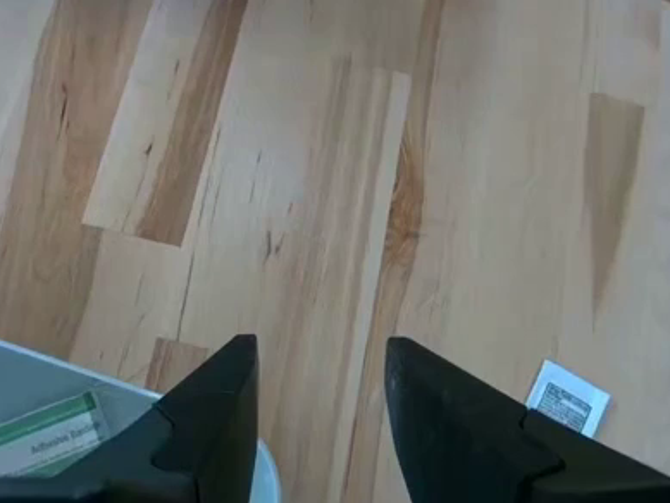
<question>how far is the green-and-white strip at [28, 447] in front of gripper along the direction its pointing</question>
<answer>That'd be 7.9 centimetres.</answer>
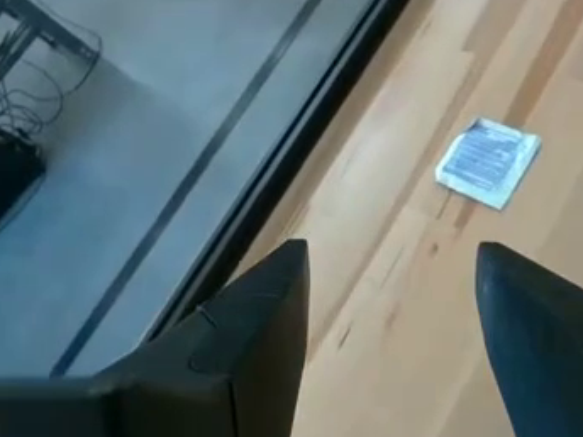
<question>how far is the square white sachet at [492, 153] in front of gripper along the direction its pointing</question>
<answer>That'd be 21.8 centimetres.</answer>
